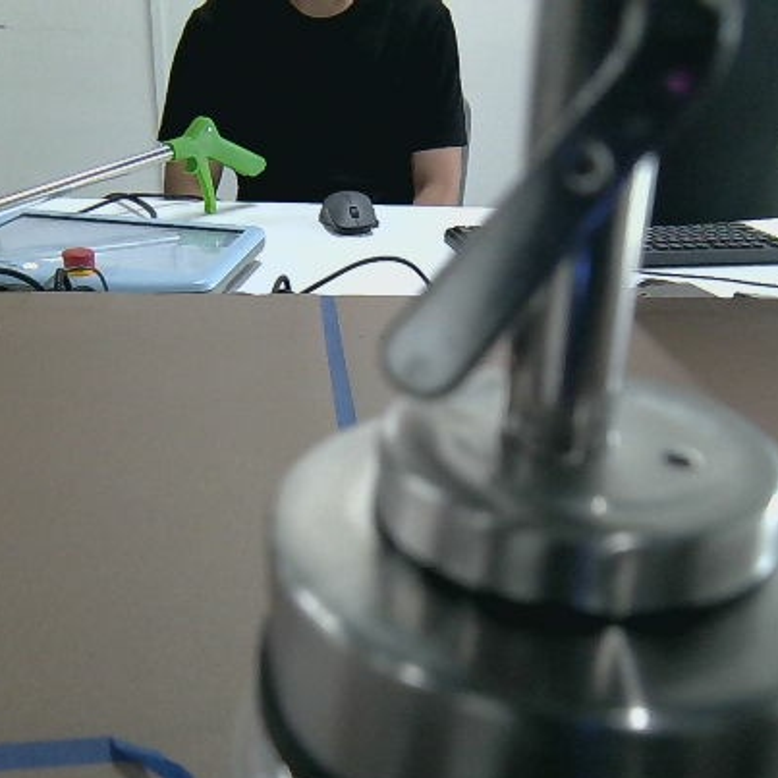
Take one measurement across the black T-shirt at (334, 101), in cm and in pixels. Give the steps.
Real size ~ 47.4 cm
Endpoints: (166, 101), (462, 101)
Size in pixels = 462 - 166 = 296 px
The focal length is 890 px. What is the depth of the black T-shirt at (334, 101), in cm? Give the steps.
Depth = focal length * real size / size in pixels = 890 * 47.4 / 296 = 142.5 cm
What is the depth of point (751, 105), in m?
0.698
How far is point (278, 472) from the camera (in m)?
0.406
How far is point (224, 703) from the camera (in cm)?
27.9
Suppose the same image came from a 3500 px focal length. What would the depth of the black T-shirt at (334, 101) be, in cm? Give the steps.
Depth = focal length * real size / size in pixels = 3500 * 47.4 / 296 = 560.5 cm
